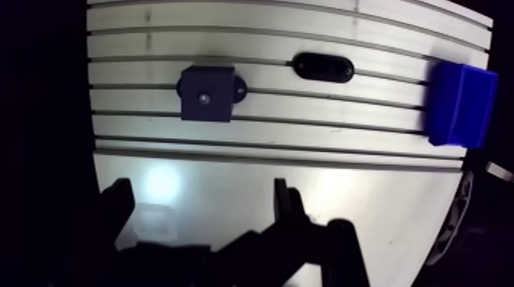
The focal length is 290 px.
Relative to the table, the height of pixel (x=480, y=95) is 4 cm.
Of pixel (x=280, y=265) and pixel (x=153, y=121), pixel (x=280, y=265) is higher.
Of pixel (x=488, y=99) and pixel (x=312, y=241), pixel (x=312, y=241) is higher.
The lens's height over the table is 49 cm.
